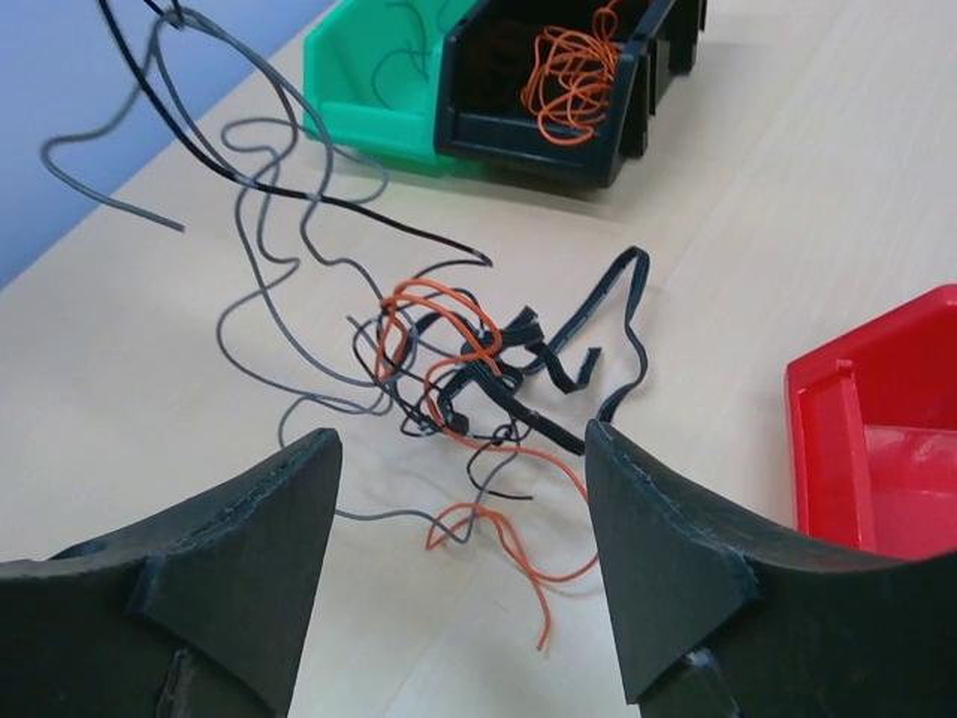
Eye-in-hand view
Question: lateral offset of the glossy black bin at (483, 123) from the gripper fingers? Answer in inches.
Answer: To line the gripper up with the glossy black bin at (483, 123), it needs to move 0.3 in right.

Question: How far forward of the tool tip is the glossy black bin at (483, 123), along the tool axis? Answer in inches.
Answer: Along the gripper's pointing direction, the glossy black bin at (483, 123) lies ahead of the fingertips by 10.0 in.

